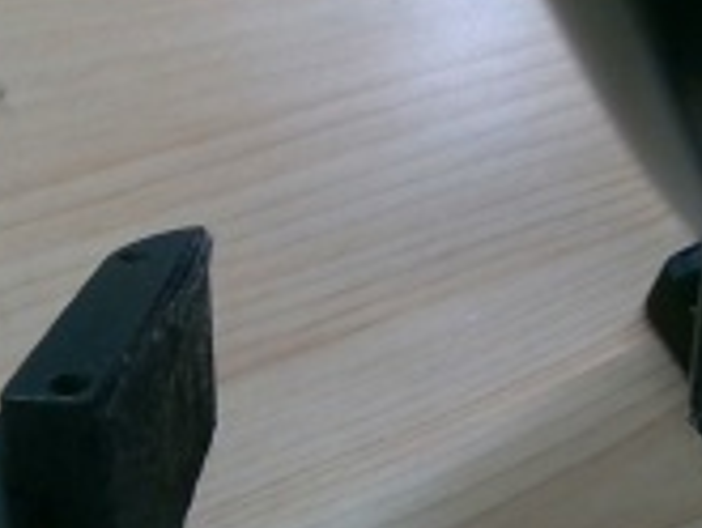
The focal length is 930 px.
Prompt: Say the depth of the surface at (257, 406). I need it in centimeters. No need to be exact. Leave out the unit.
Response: 19

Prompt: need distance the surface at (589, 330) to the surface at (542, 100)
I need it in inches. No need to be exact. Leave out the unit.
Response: 3

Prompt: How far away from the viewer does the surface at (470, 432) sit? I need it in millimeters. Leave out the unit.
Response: 189

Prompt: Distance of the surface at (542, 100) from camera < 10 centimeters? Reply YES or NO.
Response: NO

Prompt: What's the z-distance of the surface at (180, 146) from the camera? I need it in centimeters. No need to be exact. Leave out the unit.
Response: 24

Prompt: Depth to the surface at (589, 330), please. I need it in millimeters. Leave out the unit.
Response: 207

